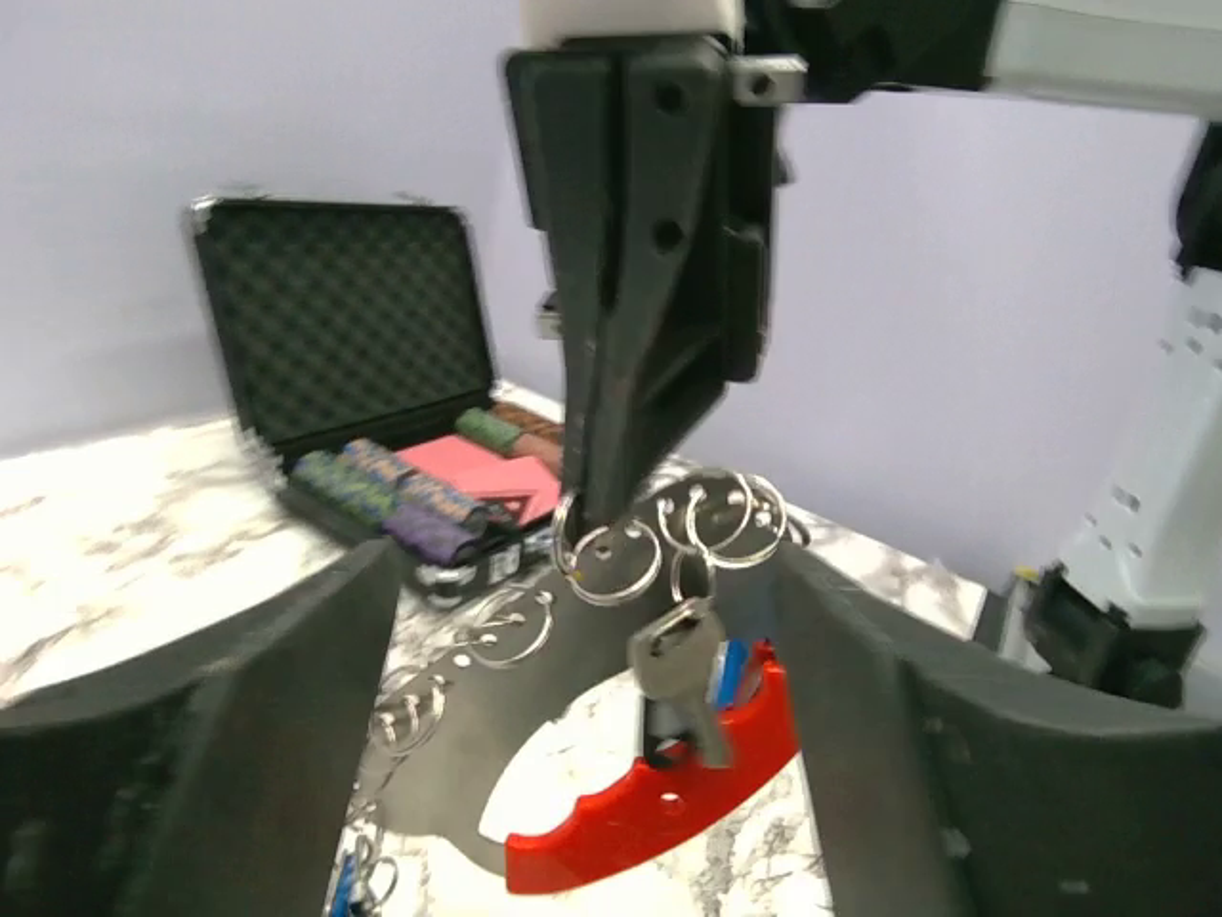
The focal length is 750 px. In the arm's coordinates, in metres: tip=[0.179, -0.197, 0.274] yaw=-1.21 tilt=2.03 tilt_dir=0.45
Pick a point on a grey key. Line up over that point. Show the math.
Grey key: at (676, 650)
Going straight down, the gripper lands at: (526, 851)
Offset right in the picture ≈ 0.024 m
Offset up in the picture ≈ 0.007 m
Picture right, in the arm's axes = (cos(yaw), sin(yaw)) = (cos(-1.21), sin(-1.21)) = (0.353, -0.936)
Picture up, in the arm's axes = (-sin(yaw), cos(yaw)) = (0.936, 0.353)
Move = offset right × picture right + offset up × picture up = 0.024 × (0.353, -0.936) + 0.007 × (0.936, 0.353) = (0.015, -0.020) m
Target = tip + move = (0.179, -0.197) + (0.015, -0.020) = (0.194, -0.217) m
Distance to move = √(0.015² + (-0.020)²) = 0.025 m
Lined up to begin with (within 0.02 m)? 0.025 ≥ 0.02, so no
